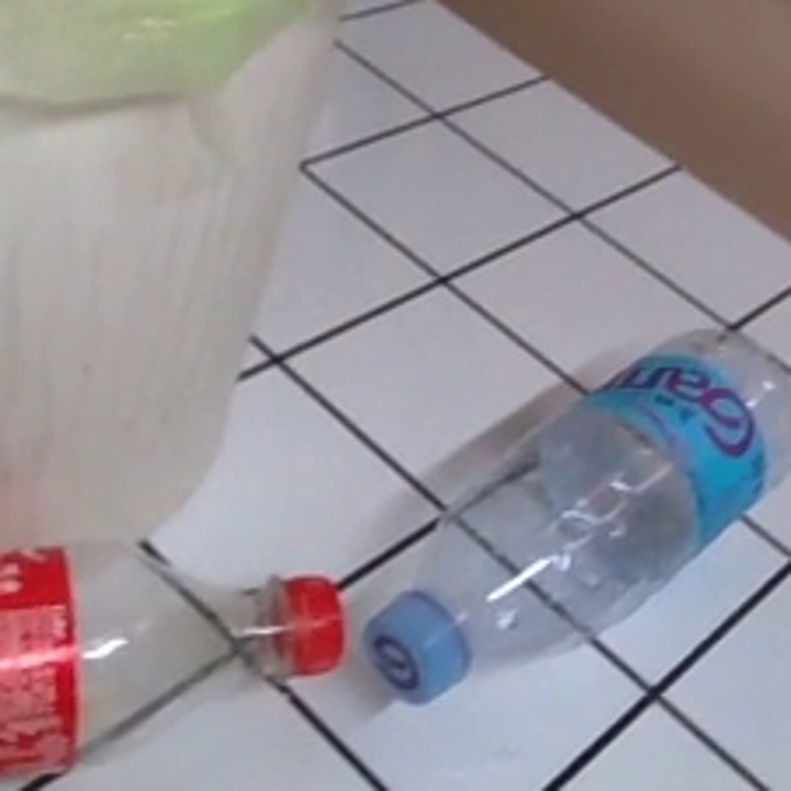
| width (the blue-label bottle at [614, 477]) | 6.8 cm |
| 3D distance between the red-label bottle at [15, 656] and the blue-label bottle at [614, 477] | 20.0 cm |
| depth at the blue-label bottle at [614, 477] | 47.2 cm |
